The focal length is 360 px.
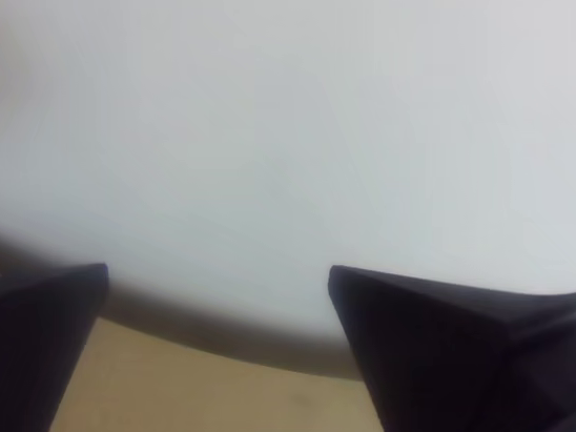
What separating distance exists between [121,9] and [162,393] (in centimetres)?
42.9

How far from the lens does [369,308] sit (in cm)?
9.2

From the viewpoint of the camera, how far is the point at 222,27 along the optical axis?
1.070 ft

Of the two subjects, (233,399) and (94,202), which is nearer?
(233,399)

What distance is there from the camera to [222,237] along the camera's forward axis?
0.46 metres

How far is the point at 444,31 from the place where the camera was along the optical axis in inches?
12.62

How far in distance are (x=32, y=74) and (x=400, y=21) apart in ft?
1.45

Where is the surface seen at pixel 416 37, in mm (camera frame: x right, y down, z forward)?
(142, -179, 327)

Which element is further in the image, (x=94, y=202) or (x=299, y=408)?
(x=94, y=202)

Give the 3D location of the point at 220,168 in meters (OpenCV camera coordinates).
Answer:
(-0.078, -0.055, 0.411)

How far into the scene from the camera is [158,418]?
0.33 meters

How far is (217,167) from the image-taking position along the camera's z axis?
41.1 cm

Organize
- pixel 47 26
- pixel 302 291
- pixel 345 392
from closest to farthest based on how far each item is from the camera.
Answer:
pixel 47 26
pixel 345 392
pixel 302 291

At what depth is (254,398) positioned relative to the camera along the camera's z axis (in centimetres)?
38.5

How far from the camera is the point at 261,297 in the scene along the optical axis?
52.1 cm

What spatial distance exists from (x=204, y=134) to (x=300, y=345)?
0.38 metres

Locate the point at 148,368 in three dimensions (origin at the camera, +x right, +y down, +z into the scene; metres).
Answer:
(-0.155, 0.183, 0.375)

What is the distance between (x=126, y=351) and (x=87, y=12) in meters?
0.40

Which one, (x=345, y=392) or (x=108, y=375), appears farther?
(x=345, y=392)

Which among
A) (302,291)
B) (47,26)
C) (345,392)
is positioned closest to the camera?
(47,26)

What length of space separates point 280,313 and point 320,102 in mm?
320

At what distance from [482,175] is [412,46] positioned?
7.24 inches

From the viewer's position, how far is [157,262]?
493mm
